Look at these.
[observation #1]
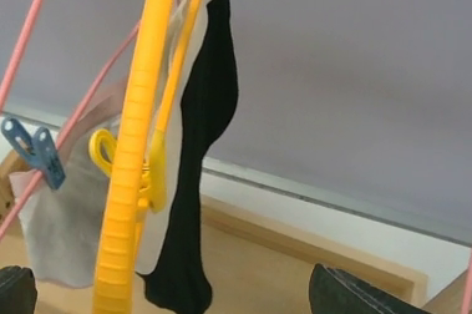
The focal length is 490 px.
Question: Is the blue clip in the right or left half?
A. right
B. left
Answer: B.

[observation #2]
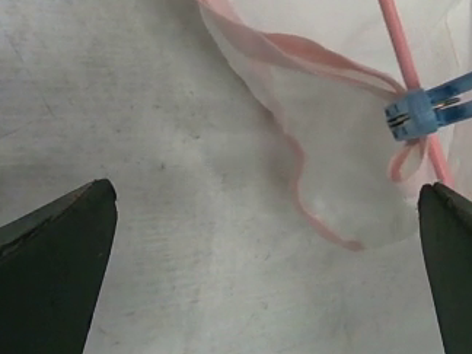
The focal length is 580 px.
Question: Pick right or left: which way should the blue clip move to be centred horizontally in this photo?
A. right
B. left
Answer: B.

